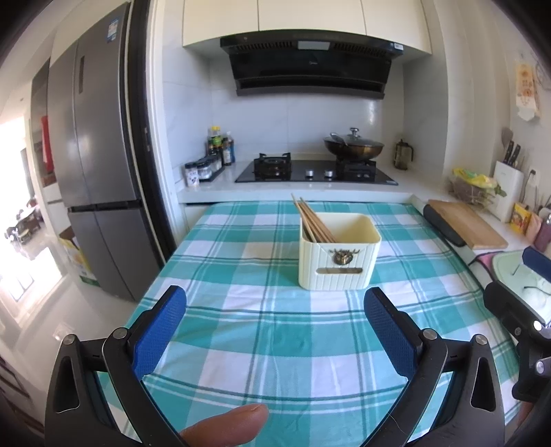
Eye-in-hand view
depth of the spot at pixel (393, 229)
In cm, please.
roughly 63.0cm
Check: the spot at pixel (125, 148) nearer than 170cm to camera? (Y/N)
Y
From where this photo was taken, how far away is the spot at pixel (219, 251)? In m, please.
roughly 0.575m
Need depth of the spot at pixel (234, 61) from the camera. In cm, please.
roughly 85.9cm
